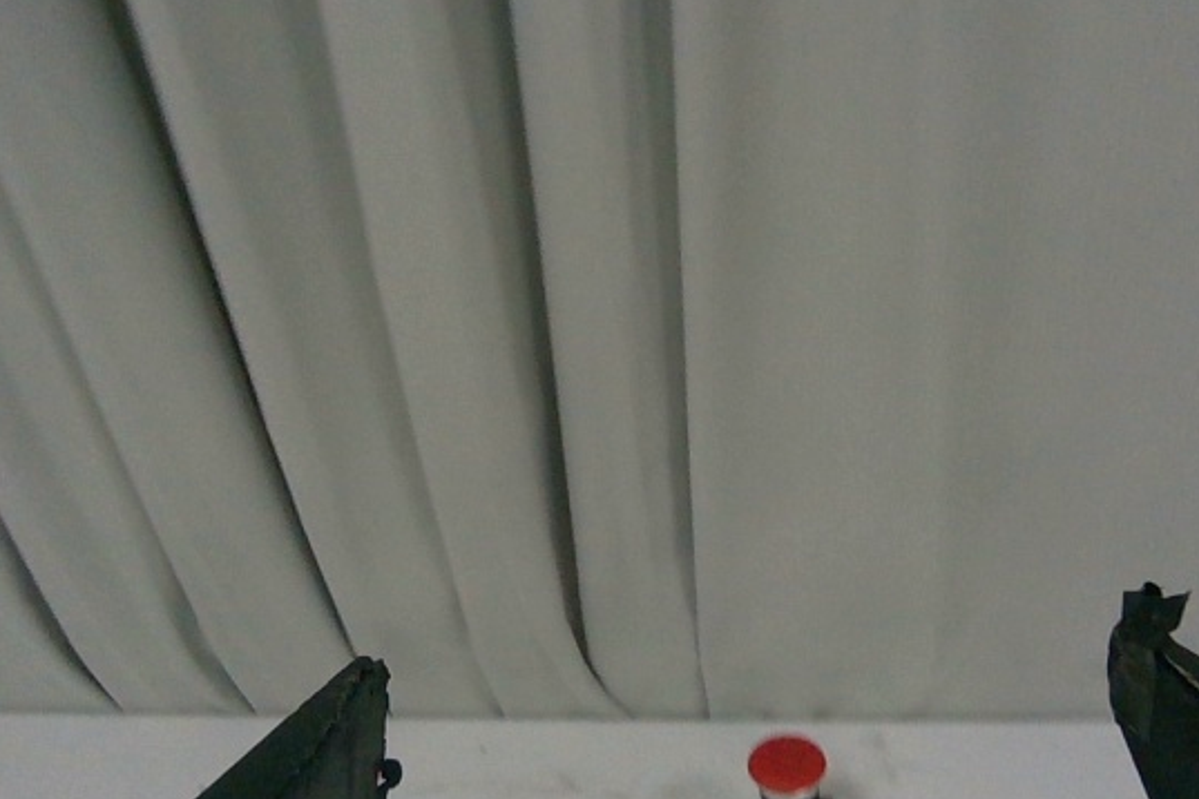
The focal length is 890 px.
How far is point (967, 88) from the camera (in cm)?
36.3
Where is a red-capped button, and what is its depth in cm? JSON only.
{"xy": [787, 764], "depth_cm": 43.1}
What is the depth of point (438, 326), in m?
0.444
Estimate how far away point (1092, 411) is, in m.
0.418
